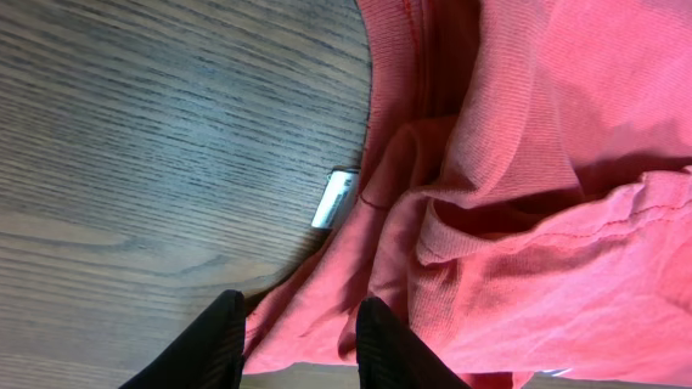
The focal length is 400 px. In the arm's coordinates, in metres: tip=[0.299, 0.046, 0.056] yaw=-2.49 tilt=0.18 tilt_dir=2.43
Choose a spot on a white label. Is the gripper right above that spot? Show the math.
White label: pixel (336, 202)
Spot straight below the gripper: (295, 156)
Error right in the picture ~ 0.017 m
Error up in the picture ~ -0.023 m
Picture right, in the arm's axes = (cos(yaw), sin(yaw)) = (cos(-2.49), sin(-2.49)) = (-0.795, -0.606)
Picture up, in the arm's axes = (-sin(yaw), cos(yaw)) = (0.606, -0.795)
Move = error right * picture right + error up * picture up = 0.017 * (-0.795, -0.606) + (-0.023) * (0.606, -0.795) = (-0.027, 0.008) m
New position = tip + move = (0.299, 0.046) + (-0.027, 0.008) = (0.272, 0.054) m
Distance to move = sqrt((-0.027)**2 + 0.008**2) = 0.028 m
Lined up (within 0.02 m)? 0.028 >= 0.02, so no
